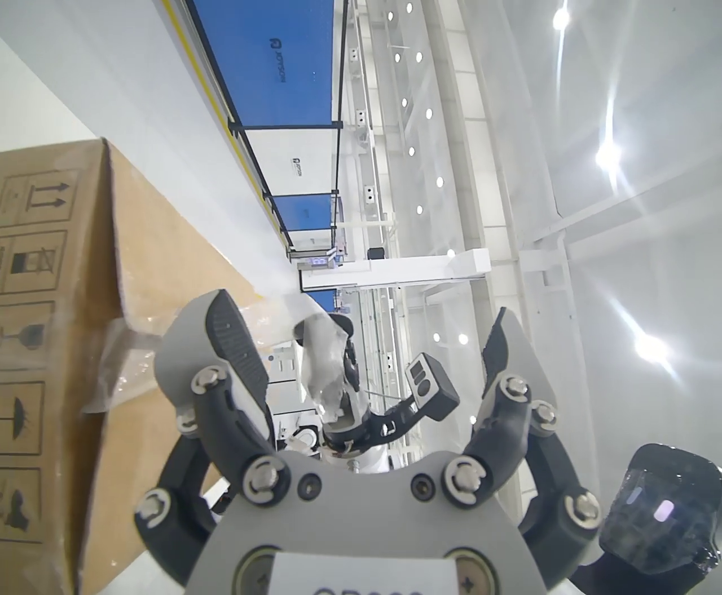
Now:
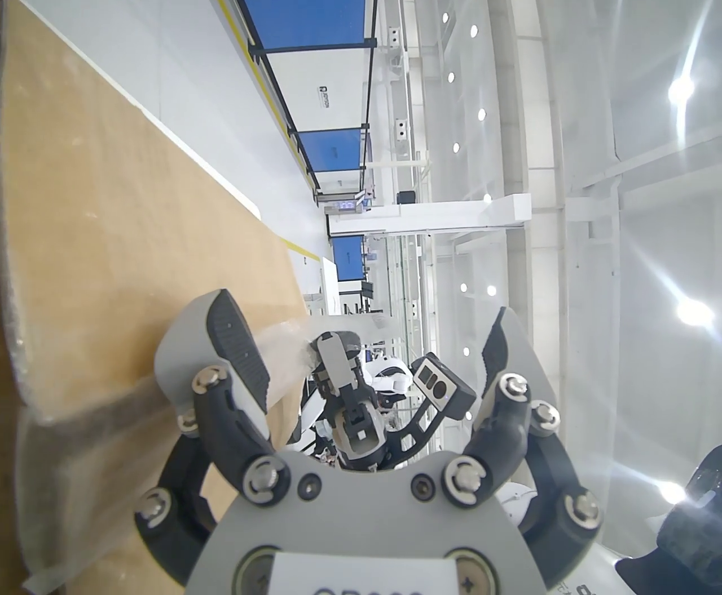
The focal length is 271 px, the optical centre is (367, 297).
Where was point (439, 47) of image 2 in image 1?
[400, 126]
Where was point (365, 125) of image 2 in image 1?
[335, 191]
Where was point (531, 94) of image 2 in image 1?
[480, 164]
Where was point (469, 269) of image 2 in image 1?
[440, 319]
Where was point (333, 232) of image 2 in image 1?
[305, 287]
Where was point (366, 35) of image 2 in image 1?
[334, 118]
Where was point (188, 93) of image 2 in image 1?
[171, 161]
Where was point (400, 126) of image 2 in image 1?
[368, 191]
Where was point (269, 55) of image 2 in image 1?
[247, 131]
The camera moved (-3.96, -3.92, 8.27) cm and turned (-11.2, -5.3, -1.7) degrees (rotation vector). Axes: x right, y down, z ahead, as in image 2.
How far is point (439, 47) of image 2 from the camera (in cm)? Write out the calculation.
Same point in image 1: (400, 126)
Lens distortion: too large to triangulate
Depth by eye ≈ 756.9 cm
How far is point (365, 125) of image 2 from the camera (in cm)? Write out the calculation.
Same point in image 1: (335, 191)
Lens distortion: small
Without the rotation = (335, 191) rotated by (11.2, 5.3, 1.7) degrees = (363, 124)
Shift in x = 363 − 365 = -2 px, too small to triangulate
Depth by eye ≈ 370.1 cm
